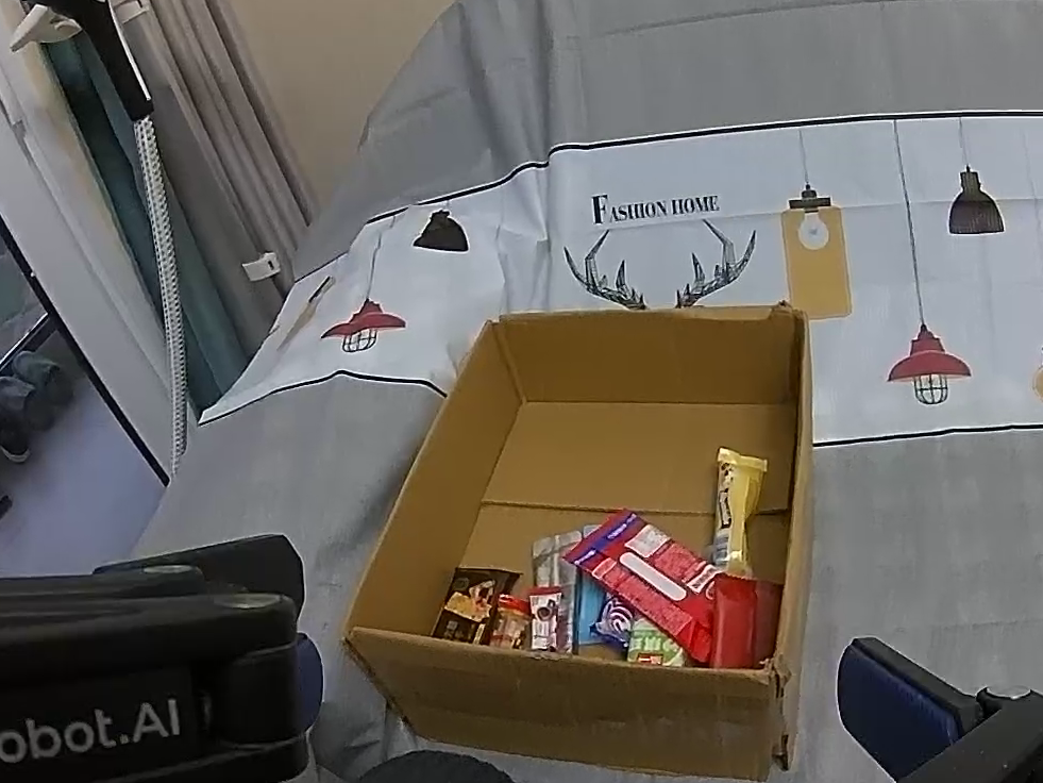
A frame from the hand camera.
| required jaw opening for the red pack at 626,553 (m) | 0.057 |
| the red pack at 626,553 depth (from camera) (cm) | 57.2 |
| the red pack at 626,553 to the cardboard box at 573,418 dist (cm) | 19.9 |
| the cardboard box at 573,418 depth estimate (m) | 0.734 |
